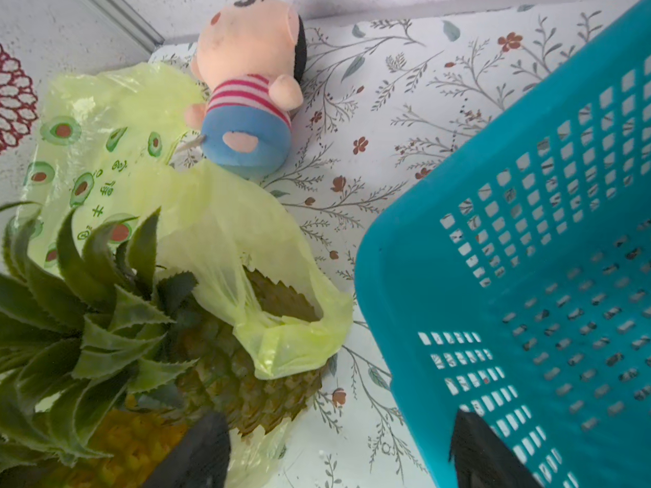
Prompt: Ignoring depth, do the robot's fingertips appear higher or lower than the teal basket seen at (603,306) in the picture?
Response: lower

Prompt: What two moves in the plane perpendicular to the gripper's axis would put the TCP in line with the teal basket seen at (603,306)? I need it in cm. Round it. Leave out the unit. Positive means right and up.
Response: (+15, -4)

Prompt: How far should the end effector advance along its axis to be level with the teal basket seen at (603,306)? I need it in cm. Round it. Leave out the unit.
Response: 10

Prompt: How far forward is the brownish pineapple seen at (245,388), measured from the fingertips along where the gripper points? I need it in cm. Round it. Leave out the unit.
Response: 8

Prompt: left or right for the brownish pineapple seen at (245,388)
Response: left

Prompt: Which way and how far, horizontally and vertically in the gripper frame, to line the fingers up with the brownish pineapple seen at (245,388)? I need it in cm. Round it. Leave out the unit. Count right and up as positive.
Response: (-5, -7)

